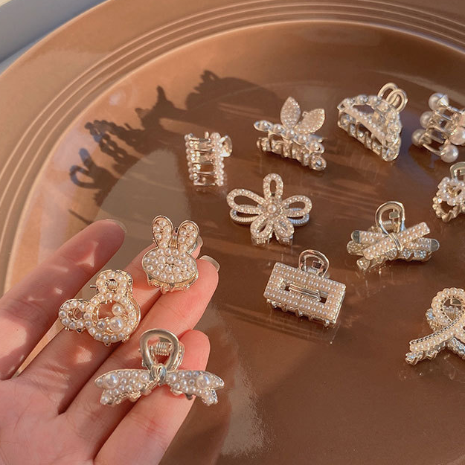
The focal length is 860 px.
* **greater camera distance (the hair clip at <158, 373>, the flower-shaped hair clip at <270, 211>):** flower-shaped hair clip
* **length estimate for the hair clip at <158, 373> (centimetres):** 3.8
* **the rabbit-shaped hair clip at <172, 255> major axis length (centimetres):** 2.4
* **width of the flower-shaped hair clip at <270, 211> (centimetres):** 3.0
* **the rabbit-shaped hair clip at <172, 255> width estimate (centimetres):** 1.6
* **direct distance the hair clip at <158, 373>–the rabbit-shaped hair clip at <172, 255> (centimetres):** 4.2
